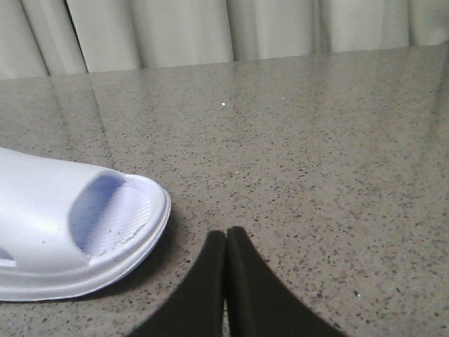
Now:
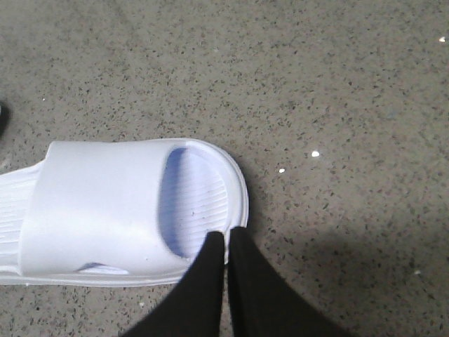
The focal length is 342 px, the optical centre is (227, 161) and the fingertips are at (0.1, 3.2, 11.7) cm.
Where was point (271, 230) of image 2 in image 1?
[186, 260]
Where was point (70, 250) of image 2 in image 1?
out of view
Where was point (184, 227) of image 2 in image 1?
[96, 241]
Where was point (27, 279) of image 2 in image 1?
out of view
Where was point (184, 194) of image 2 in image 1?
[108, 218]
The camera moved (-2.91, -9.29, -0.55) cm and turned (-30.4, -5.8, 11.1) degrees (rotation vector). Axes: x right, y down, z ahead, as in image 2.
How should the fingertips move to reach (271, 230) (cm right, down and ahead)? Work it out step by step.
In image 1: (186, 260)
Lens distortion: small
Without the rotation = (186, 260) rotated by (30.4, 5.8, -11.1) degrees = (223, 78)
Parallax in y = 78 − 230 = -152 px
Pixels from centre = 78 − 161 = -83 px
Depth = (focal length × move down − pixels from centre × move ahead) ÷ parallax = (342 × (-9.29) − (-83) × (-0.55)) ÷ (-152) = (-3177.18 − 45.65) ÷ (-152) = -3222.83 ÷ (-152) = 21.2 cm
Right of the camera = (x − centre x) × depth ÷ focal length = (271 − 227) × 21.2 ÷ 342 = 2.7 cm
Down from the camera = (y − centre y) × depth ÷ focal length = (230 − 161) × 21.2 ÷ 342 = 4.3 cm
From the fingertips = (right, down, depth) − fingertips = (2.7, 4.3, 21.2) − (0.1, 3.2, 11.7) = (2.6, 1.1, 9.5) cm
Between the fingers? no
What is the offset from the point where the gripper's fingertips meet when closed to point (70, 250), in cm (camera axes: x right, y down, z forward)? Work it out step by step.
In image 1: out of view, so can't triangulate
Depth by eye ≈ 19.2 cm
Right of the camera = (x − centre x) × depth ÷ focal length = (70 − 227) × 19.2 ÷ 342 = -8.8 cm
Down from the camera = (y − centre y) × depth ÷ focal length = (250 − 161) × 19.2 ÷ 342 = 5.0 cm
From the fingertips = (right, down, depth) − fingertips = (-8.8, 5.0, 19.2) − (0.1, 3.2, 11.7) = (-8.9, 1.8, 7.5) cm
Between the fingers? no
